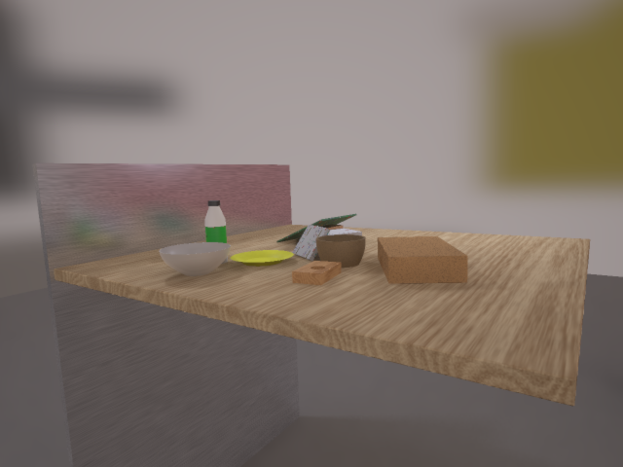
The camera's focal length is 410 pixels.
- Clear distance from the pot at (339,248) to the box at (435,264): 32 millimeters
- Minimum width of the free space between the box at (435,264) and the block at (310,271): 90 millimeters
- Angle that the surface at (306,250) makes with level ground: 54°
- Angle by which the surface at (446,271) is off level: 90°
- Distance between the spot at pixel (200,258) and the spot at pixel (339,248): 297 millimeters
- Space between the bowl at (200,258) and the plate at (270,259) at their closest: 28 millimeters
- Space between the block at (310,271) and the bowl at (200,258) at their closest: 171 millimeters
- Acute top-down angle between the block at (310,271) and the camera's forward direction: 25°
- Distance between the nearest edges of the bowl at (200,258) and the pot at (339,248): 195 millimeters
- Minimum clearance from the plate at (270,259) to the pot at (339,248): 67 millimeters
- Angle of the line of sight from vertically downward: 82°
